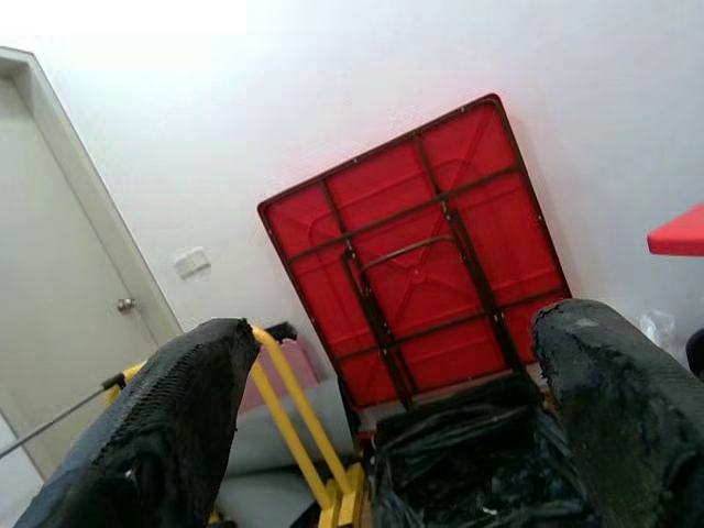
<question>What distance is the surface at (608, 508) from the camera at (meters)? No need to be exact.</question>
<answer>0.08 m</answer>
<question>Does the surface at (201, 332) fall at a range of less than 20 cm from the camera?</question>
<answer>yes</answer>
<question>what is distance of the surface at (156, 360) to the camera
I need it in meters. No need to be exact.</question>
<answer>0.08 m</answer>
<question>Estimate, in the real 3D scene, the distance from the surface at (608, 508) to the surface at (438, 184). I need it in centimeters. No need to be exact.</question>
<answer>141 cm</answer>
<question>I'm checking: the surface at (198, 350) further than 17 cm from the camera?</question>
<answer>no</answer>
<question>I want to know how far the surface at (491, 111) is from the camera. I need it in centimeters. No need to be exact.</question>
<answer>135 cm</answer>
